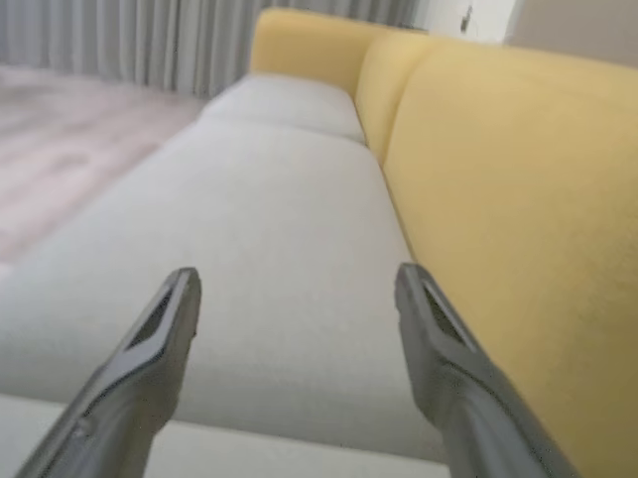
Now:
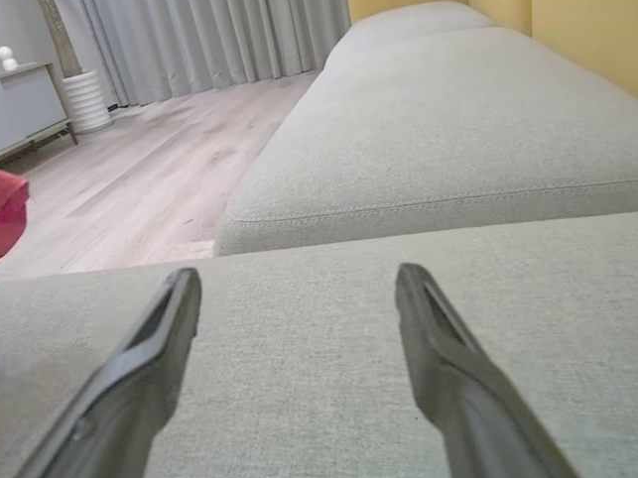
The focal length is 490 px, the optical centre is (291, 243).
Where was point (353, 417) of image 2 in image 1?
out of view
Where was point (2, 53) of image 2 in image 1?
out of view
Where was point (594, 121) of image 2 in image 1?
[366, 315]
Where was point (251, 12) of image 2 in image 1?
[159, 16]
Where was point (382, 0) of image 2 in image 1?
[282, 62]
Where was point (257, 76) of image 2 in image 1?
[146, 81]
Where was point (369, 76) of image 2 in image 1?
[215, 167]
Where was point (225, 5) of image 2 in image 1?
out of view
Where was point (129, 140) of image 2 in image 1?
out of view
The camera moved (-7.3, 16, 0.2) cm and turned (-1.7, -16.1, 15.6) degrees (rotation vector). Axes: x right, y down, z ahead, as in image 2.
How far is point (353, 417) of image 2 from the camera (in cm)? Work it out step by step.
Same point in image 1: out of view, so can't triangulate
Estimated depth ≈ 21.4 cm
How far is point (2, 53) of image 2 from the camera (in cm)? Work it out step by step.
Same point in image 1: out of view, so can't triangulate
Estimated depth ≈ 267.1 cm
